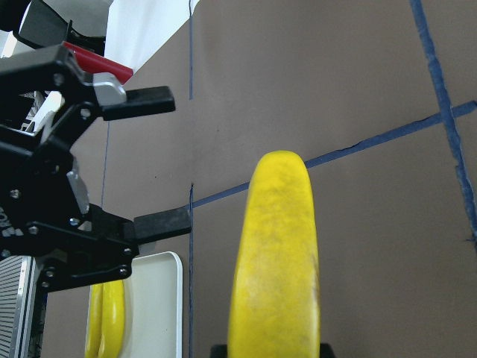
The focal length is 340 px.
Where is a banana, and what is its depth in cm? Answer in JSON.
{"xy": [273, 321], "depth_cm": 11.4}
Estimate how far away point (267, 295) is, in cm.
11.8
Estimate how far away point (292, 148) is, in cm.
43.8
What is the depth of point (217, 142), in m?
0.560
